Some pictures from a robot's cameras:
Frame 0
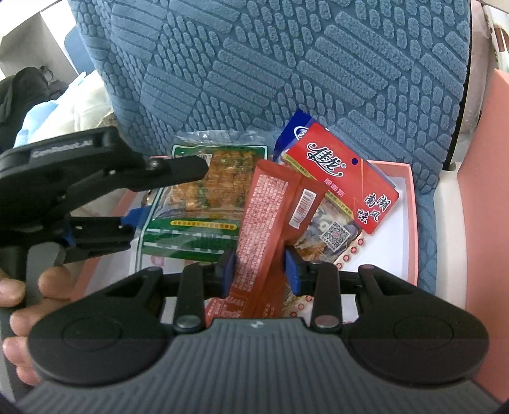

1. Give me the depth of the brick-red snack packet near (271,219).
roughly 4.7 in
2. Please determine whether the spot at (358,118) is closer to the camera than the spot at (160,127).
yes
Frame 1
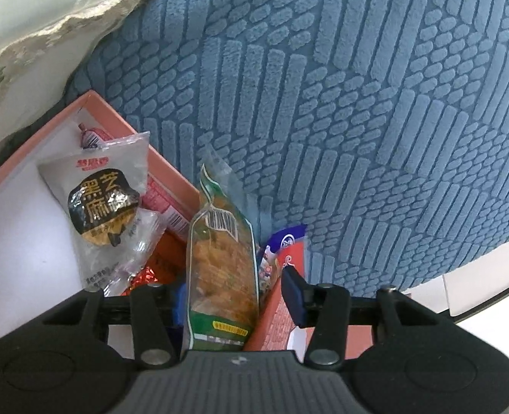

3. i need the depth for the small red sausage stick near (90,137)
roughly 6.7 in
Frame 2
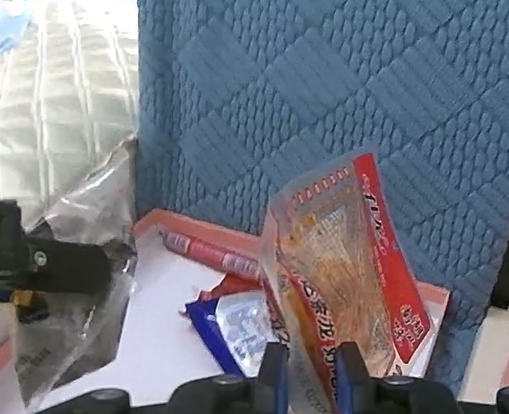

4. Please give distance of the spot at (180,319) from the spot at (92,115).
roughly 8.2 in
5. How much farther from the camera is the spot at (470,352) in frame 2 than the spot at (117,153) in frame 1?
8.6 in
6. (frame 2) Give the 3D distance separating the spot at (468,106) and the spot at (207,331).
roughly 9.8 in
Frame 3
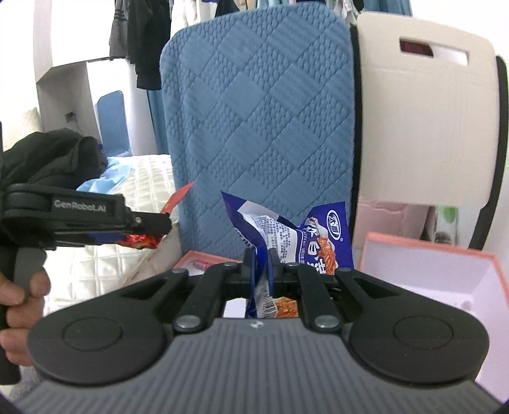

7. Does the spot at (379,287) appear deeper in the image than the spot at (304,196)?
no
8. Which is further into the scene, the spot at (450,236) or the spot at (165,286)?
the spot at (450,236)
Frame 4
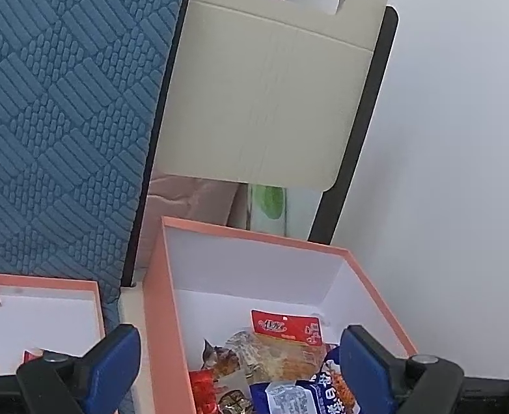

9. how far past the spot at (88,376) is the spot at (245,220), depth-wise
roughly 47.0 in
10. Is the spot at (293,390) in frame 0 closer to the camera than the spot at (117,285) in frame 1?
yes
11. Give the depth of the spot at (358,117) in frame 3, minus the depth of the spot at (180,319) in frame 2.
-4.6 in
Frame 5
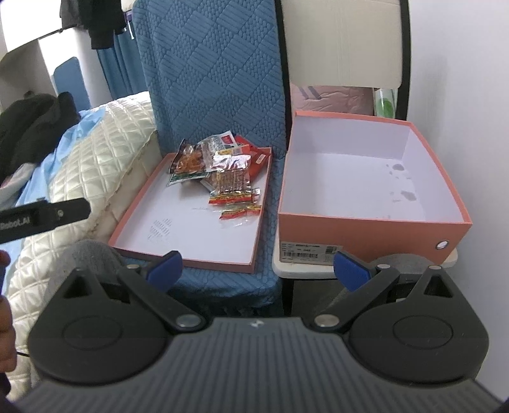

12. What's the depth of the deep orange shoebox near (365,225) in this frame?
roughly 10.4 in
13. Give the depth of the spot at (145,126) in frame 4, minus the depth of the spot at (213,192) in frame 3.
5.9 in
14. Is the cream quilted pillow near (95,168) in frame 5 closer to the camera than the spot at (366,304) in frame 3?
no
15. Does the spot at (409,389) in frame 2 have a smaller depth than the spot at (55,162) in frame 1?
yes
